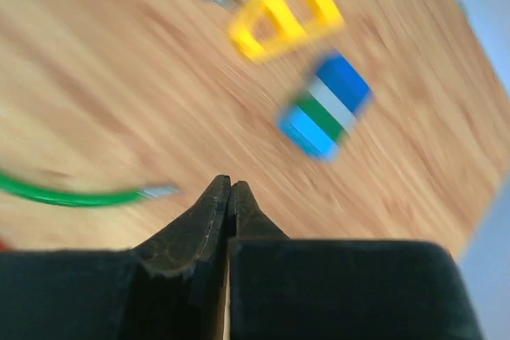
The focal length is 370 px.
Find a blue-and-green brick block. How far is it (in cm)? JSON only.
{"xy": [318, 120], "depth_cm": 38.8}
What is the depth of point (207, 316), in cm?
6.9
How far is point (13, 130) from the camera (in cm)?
29.5
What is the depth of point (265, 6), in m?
0.372
